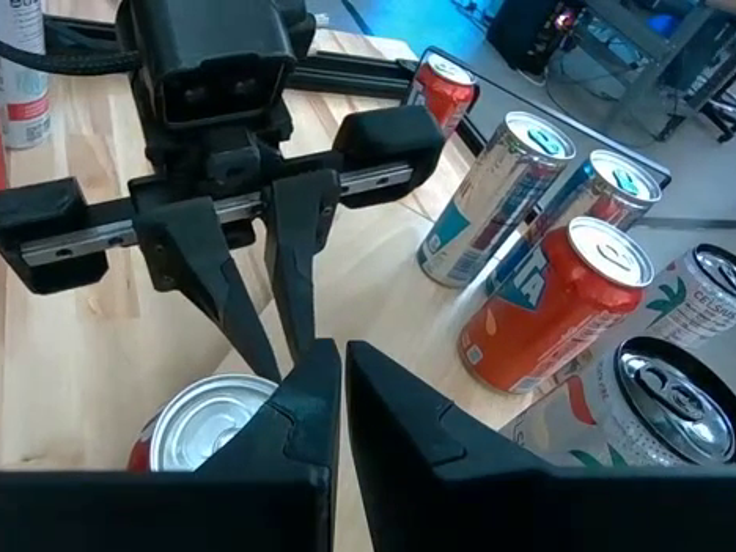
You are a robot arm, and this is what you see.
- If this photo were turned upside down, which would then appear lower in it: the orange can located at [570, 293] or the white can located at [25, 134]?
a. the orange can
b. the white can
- b
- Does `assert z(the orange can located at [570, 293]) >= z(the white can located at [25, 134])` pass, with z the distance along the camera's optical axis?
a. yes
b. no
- b
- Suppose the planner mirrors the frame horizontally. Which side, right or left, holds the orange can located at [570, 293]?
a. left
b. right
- a
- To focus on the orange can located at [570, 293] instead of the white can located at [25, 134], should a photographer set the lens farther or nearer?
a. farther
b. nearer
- b
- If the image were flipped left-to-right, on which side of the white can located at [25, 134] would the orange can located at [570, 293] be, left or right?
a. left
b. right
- a
